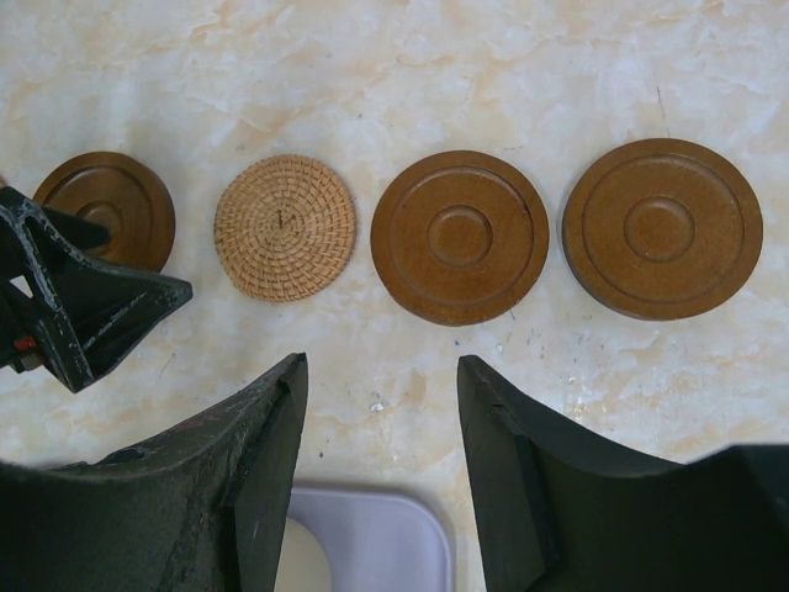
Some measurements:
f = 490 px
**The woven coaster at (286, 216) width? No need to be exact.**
10 cm.

